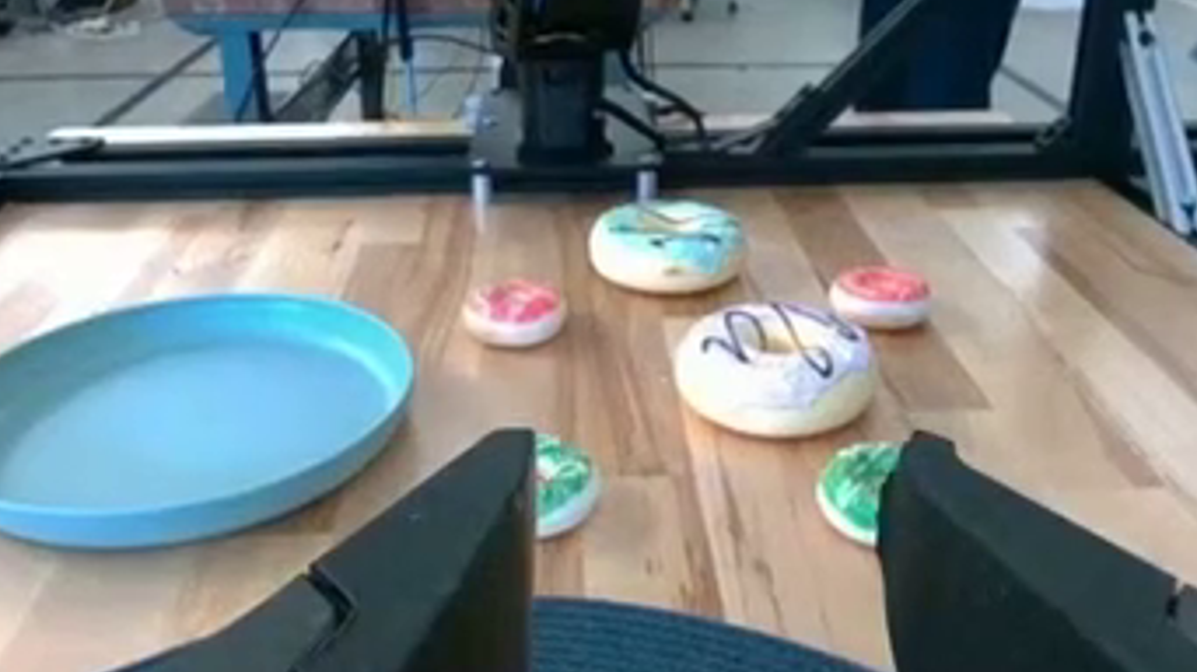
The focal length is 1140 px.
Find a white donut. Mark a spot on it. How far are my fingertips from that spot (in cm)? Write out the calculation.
Where the fingertips would meet: at (728, 495), depth ≈ 11.0 cm
White donut: at (775, 362), depth ≈ 46.4 cm
Ahead = object depth − fingertip depth = 46.4 − 11.0 = 35.4 cm
Right of the fingertips ≈ 5.2 cm
Down from the fingertips ≈ 0.8 cm
Total distance = √(ahead² + right² + down²) = √(35.4² + 5.2² + 0.8²) = 35.8 cm
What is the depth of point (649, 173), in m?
0.742
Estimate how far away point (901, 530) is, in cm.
9.7
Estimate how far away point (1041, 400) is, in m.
0.495
